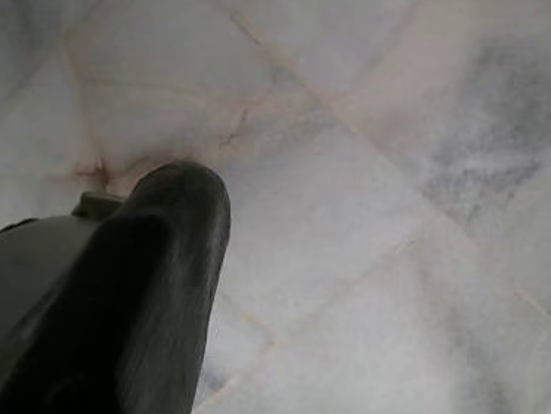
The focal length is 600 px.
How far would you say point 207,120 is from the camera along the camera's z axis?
0.617 m

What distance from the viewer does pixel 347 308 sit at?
65.0cm

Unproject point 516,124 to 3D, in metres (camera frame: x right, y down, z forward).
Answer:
(0.263, -0.090, 0.625)

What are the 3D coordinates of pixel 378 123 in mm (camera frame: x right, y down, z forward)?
(110, -89, 621)

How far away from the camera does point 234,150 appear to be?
623 millimetres

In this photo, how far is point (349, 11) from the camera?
601mm

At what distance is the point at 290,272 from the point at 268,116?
0.168 m

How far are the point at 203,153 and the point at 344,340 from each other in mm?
253

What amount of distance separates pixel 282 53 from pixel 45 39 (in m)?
0.236

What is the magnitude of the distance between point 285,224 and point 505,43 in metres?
0.307

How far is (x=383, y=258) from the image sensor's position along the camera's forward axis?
0.643m

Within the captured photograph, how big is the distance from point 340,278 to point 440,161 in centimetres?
16.6

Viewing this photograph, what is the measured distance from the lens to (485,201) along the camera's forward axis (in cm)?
63.6

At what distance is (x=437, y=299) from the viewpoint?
65.1 centimetres

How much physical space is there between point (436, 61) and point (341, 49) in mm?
103

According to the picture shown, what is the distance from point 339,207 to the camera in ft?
2.080

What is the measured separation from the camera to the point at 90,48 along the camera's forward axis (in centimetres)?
59.8

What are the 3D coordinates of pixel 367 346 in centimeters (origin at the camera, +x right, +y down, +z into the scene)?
(10.0, 15.0, 65.7)
